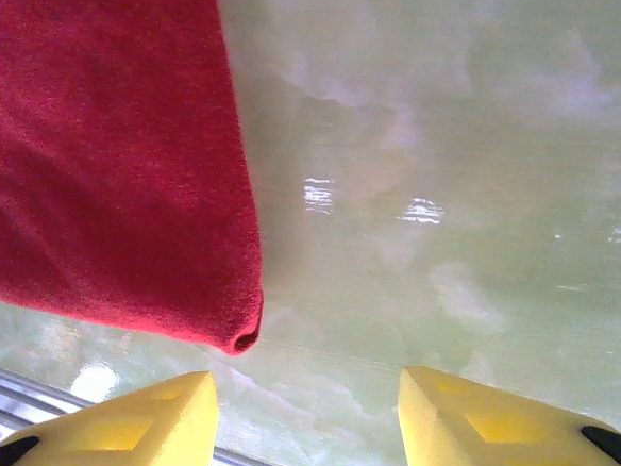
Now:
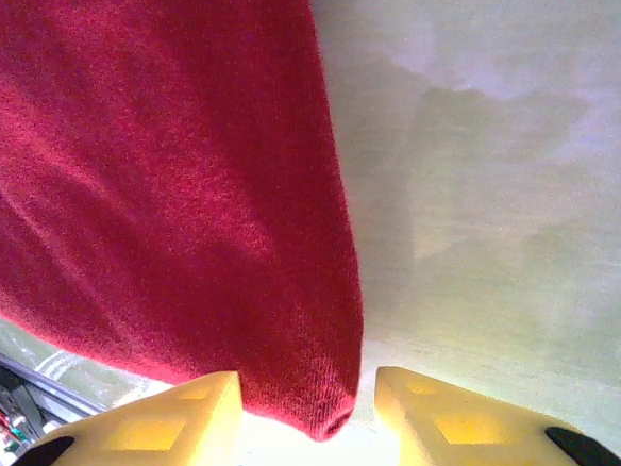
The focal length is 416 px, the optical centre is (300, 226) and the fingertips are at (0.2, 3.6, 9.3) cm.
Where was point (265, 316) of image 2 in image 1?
[190, 256]
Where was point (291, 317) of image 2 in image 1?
[210, 255]
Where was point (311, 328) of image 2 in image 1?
[224, 263]
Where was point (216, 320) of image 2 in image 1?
[151, 262]
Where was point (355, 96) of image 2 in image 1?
[257, 99]
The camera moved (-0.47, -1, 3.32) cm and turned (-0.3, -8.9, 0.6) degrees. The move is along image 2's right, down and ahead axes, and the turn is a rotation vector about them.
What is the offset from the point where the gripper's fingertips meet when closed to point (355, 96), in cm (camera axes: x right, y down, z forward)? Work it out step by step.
In image 1: (257, 99)
Lens distortion: small
Without the rotation = (257, 99) rotated by (0.3, 8.9, -0.6) degrees = (320, 97)
Shift in x = 320 - 355 = -35 px
Pixels from centre = 320 - 300 = 20 px
Depth = (focal length * move right - pixels from centre * move ahead) / shift = (416 * (-0.47) - 20 * 3.32) / (-35) = (-195.52 - 66.4) / (-35) = -261.92 / (-35) = 7.5 cm
Right of the camera = (x - centre x) * depth / focal length = (355 - 300) * 7.5 / 416 = 1.0 cm
Down from the camera = (y - centre y) * depth / focal length = (96 - 226) * 7.5 / 416 = -2.3 cm
From the fingertips = (right, down, depth) - fingertips = (1.0, -2.3, 7.5) - (0.2, 3.6, 9.3) = (0.8, -5.9, -1.8) cm
If I closed now, would that point be between the fingertips? no
